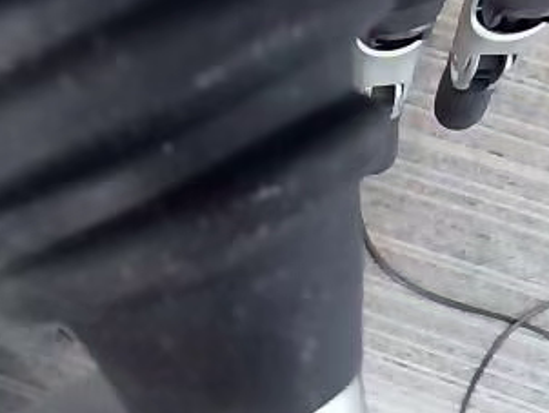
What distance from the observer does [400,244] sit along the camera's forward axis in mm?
595

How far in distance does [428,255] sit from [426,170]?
0.294ft

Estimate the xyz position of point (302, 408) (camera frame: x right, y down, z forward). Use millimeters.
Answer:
(4, 25, 67)

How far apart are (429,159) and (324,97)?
57.1 cm

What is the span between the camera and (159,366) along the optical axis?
2.40 inches

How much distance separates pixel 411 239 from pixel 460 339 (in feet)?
0.386

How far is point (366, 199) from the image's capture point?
598 mm

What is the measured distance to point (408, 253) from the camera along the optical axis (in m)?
0.595

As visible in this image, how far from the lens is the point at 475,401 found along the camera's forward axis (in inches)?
22.89

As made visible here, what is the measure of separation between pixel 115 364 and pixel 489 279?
592mm

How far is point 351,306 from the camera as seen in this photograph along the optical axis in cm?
7.1

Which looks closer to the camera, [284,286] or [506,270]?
[284,286]

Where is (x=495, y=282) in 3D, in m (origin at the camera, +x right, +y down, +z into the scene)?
(0.231, 0.083, 0.598)

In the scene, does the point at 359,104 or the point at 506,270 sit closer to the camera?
the point at 359,104

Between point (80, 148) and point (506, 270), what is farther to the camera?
point (506, 270)

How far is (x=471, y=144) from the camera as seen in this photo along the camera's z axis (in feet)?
2.022

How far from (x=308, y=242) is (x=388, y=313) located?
548mm

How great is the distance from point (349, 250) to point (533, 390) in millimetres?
614

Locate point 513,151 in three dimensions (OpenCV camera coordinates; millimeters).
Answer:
(248, -53, 619)

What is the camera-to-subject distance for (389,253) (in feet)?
1.947

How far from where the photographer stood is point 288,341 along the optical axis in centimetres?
6.3
